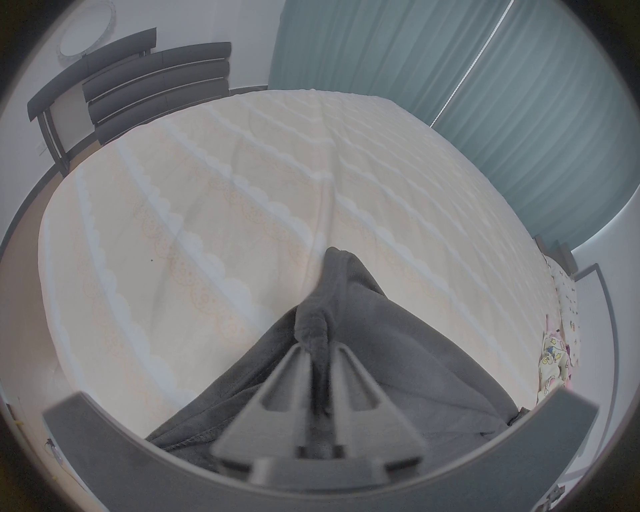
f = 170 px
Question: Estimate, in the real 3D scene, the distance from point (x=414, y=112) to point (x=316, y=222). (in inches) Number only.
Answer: 57.8

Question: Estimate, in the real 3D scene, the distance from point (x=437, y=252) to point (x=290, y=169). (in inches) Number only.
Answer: 8.4

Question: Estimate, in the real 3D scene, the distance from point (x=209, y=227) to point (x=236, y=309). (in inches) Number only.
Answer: 2.9

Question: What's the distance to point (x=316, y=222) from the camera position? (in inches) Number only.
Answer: 6.3

